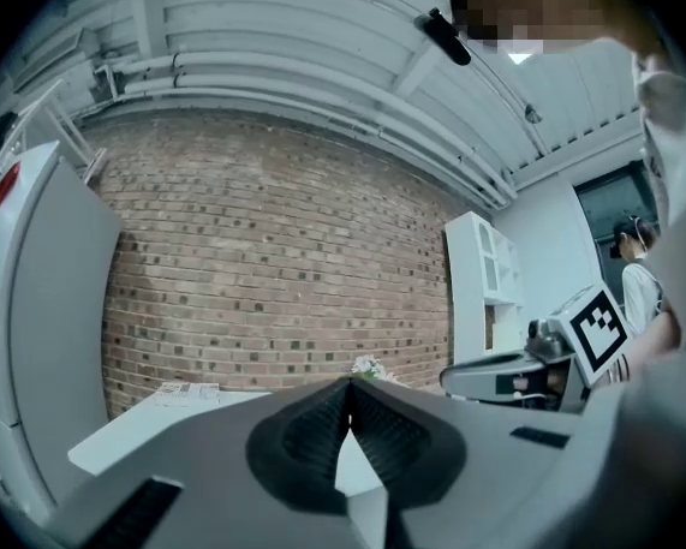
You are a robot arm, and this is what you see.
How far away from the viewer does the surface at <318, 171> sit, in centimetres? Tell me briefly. The camera sees the surface at <318, 171> at a depth of 111.2cm.
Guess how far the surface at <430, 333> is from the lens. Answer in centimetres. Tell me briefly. The range from the camera to the surface at <430, 333> is 116.7cm.
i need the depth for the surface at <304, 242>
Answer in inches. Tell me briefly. The distance between the lens and the surface at <304, 242> is 38.0in.
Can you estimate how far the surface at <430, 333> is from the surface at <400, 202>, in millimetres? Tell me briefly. The surface at <430, 333> lies at a distance from the surface at <400, 202> of about 1009mm.
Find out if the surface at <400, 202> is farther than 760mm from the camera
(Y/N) Y
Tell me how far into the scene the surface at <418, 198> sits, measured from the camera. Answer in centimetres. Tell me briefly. Seen from the camera, the surface at <418, 198> lies at a depth of 143.8cm.
